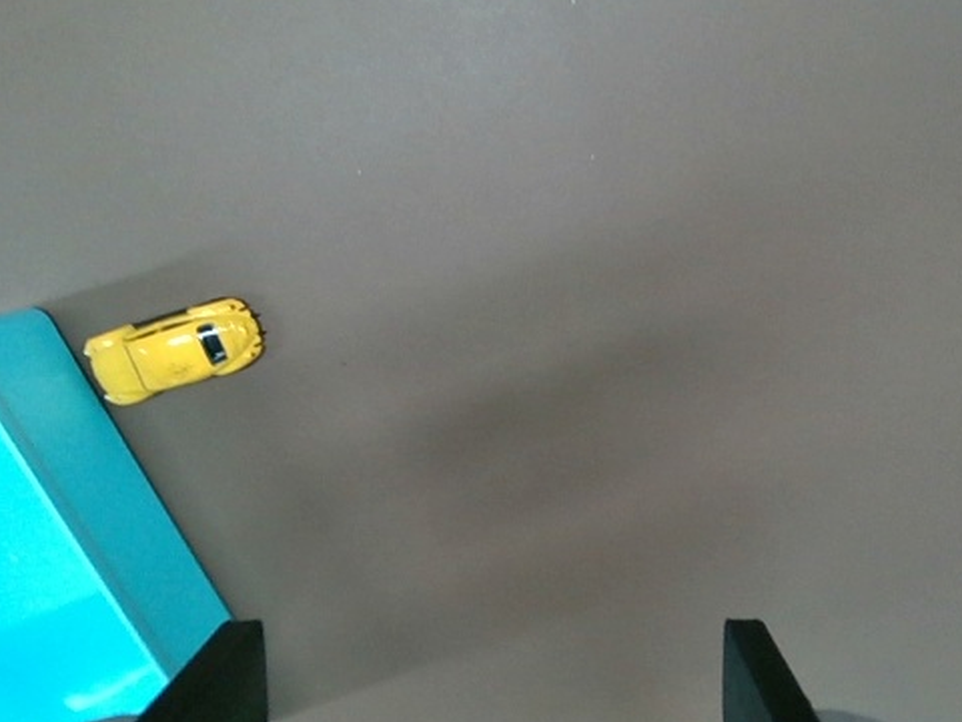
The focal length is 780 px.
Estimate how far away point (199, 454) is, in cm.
52.6
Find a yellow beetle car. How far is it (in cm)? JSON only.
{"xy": [175, 349], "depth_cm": 47.4}
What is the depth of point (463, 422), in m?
0.528
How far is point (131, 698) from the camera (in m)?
0.569
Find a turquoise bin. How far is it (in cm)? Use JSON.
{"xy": [55, 596], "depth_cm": 54.4}
